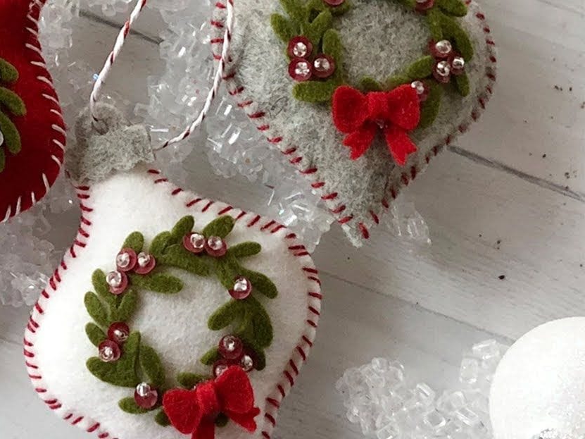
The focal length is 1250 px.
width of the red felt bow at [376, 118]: 2.1 cm.
